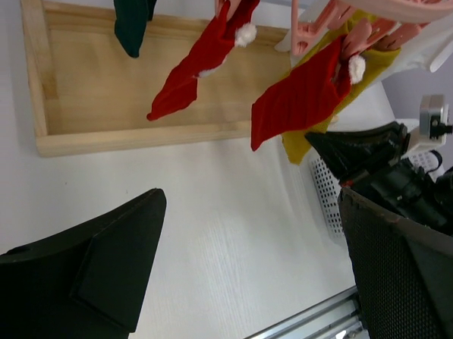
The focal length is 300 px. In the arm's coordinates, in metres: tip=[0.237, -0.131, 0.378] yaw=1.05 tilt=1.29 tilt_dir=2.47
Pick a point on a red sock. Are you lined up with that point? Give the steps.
Red sock: at (302, 100)
Spot straight below the gripper: (142, 248)
Offset right in the image ≈ 0.102 m
Offset up in the image ≈ 0.132 m
Image right, in the arm's axes = (cos(yaw), sin(yaw)) = (cos(1.05), sin(1.05)) = (0.498, 0.867)
Image up, in the arm's axes = (-sin(yaw), cos(yaw)) = (-0.867, 0.498)
Move = offset right × image right + offset up × image up = 0.102 × (0.498, 0.867) + 0.132 × (-0.867, 0.498) = (-0.064, 0.154) m
New position = tip + move = (0.237, -0.131) + (-0.064, 0.154) = (0.173, 0.023) m
Distance to move = √((-0.064)² + 0.154²) = 0.167 m
Lined up (within 0.02 m)? 0.167 ≥ 0.02, so no
